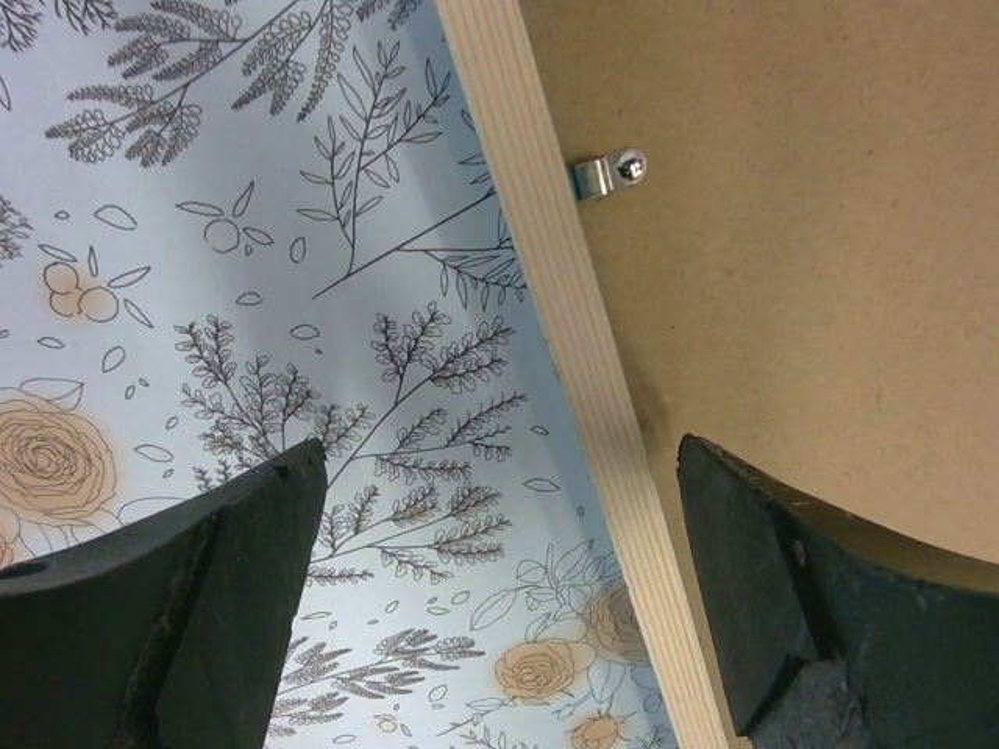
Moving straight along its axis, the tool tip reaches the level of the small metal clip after 4 centimeters.
